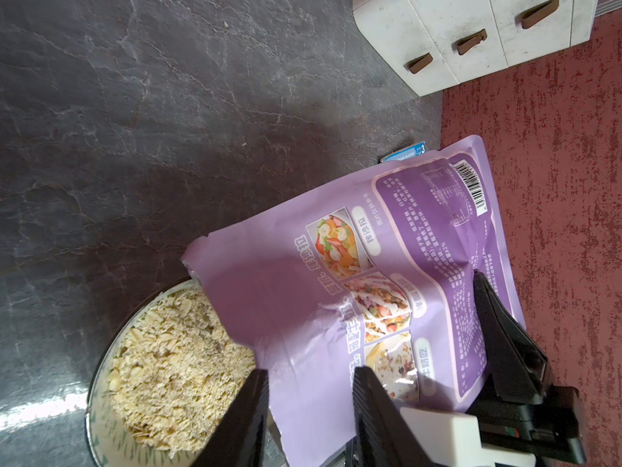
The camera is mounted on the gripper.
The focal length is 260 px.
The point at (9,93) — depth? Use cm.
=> 14.0 cm.
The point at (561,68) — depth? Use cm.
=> 56.9 cm.
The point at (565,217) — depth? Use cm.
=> 54.4 cm.
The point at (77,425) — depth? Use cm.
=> 16.3 cm.
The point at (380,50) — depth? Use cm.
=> 42.4 cm.
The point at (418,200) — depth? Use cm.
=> 17.2 cm.
